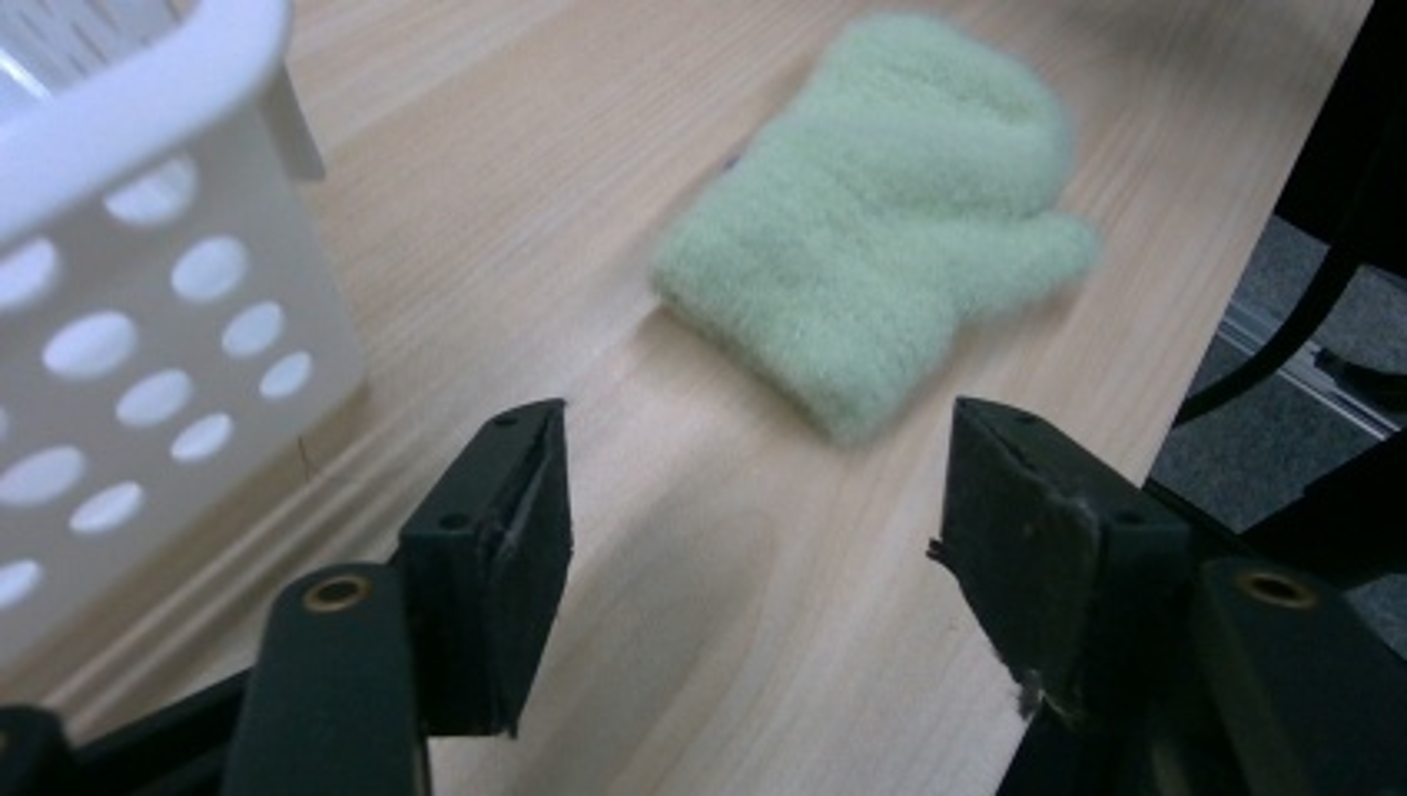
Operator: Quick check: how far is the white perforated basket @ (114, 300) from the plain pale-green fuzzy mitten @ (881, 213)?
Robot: 12.9 centimetres
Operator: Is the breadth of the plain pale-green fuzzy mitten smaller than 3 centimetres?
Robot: nope
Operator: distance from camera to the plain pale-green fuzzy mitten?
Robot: 15.2 centimetres
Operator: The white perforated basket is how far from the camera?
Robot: 7.9 centimetres
